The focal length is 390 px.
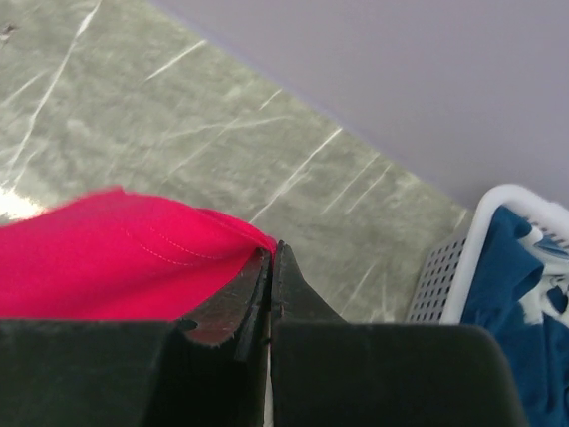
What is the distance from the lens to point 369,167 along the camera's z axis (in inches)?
15.10

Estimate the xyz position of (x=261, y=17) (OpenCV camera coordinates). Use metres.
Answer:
(-0.018, -0.154, 0.304)

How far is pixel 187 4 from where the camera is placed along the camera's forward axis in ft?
1.077

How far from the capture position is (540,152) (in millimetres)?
297

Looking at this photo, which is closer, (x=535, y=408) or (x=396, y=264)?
(x=535, y=408)

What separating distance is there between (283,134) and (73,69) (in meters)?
0.182

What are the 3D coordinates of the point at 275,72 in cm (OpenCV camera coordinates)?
(-0.8, -13.0, 35.8)

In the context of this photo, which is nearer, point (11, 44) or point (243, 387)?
point (243, 387)

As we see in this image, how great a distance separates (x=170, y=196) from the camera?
1.054ft

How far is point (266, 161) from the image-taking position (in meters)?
0.352

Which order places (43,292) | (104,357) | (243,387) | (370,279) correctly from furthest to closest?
(370,279) > (43,292) > (243,387) > (104,357)

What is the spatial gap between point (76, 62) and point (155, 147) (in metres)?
0.093

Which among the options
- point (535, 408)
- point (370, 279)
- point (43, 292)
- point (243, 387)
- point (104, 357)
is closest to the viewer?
point (104, 357)

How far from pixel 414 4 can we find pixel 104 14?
253 mm

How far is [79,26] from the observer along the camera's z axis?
0.320 m

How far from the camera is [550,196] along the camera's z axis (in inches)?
13.18

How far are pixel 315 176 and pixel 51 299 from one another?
0.753ft

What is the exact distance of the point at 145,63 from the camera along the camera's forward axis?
1.089 feet

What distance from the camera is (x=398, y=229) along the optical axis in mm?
382

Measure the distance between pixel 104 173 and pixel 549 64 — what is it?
0.318 metres

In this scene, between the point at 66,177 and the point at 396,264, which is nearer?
the point at 66,177

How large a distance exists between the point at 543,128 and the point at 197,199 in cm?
26.8

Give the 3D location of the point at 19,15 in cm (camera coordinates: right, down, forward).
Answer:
(-21.1, -15.7, 30.7)
